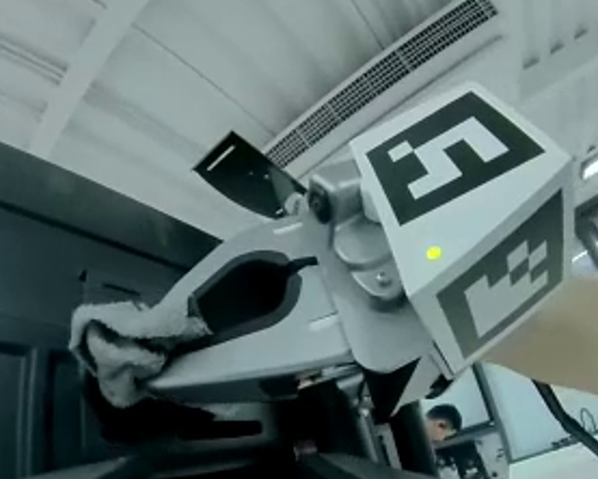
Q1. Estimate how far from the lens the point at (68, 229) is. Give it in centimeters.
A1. 28.3 cm

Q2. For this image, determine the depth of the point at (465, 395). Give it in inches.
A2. 128.6 in

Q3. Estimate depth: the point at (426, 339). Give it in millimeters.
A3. 112 mm

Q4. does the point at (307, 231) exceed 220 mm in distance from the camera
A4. No

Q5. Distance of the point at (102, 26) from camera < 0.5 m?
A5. No

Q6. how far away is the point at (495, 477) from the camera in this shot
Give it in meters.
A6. 2.886 m

